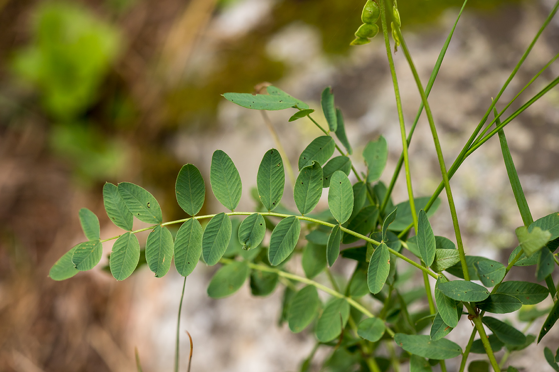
The estimated depth of the vertical green stalk near (439,156) from the camera is 14.2 cm.
In this image, the depth of the green leaflet near (427,346) is roughly 15.3 cm.
The vertical green stalk near (439,156) and the sunlit leaf near (225,180) are 7.2 cm apart.
